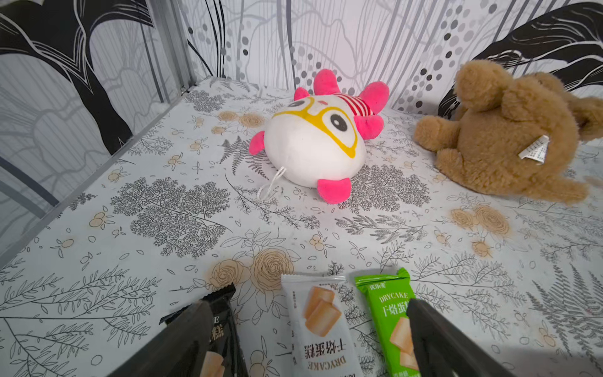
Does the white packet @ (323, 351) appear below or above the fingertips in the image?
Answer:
below
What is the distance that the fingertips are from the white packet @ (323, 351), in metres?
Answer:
roughly 0.085 metres
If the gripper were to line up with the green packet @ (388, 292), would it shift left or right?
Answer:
right
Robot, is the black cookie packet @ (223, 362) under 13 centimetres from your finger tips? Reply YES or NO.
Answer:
YES
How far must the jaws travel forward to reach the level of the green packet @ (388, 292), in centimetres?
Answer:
roughly 6.7 centimetres
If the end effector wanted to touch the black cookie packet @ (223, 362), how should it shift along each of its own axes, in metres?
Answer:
left 0.055 metres / down 0.072 metres / forward 0.015 metres
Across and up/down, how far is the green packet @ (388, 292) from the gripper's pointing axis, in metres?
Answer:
right 0.074 metres / down 0.073 metres
